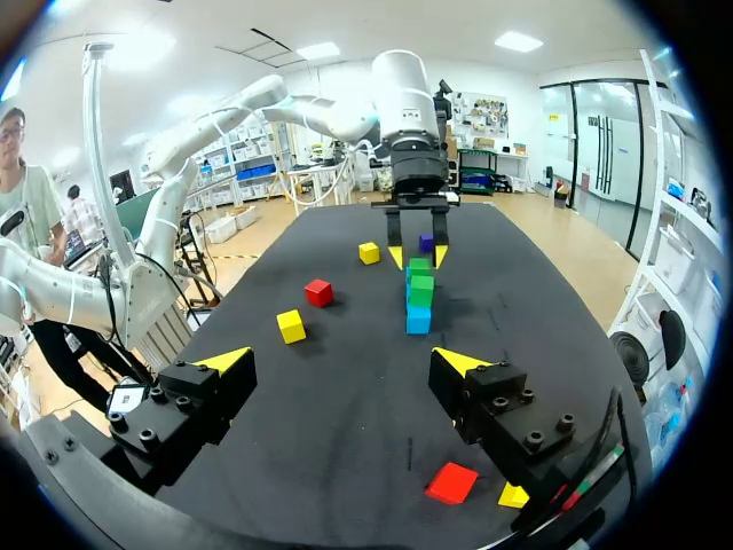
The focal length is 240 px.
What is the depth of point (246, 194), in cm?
441.6
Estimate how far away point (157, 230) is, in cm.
52.4
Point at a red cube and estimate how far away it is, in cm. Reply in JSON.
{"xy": [318, 292], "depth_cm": 36.5}
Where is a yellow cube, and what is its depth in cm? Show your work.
Pixel: (289, 321)
Edge pixels: (286, 311), (296, 341)
Apparent size = √((296 - 286)² + (341 - 311)²) = 32 px
True size ≈ 4.2 cm
Distance = focal length · true size / apparent size = 240 · 4.2 / 32 = 31.5 cm
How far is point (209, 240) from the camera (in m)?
2.923
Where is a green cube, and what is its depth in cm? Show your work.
Pixel: (420, 285)
Edge pixels: (420, 307), (422, 276)
Apparent size = √((422 - 420)² + (307 - 276)²) = 31 px
True size ≈ 4.1 cm
Distance = focal length · true size / apparent size = 240 · 4.1 / 31 = 31.7 cm
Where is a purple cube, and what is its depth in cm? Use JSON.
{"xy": [426, 240], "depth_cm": 48.3}
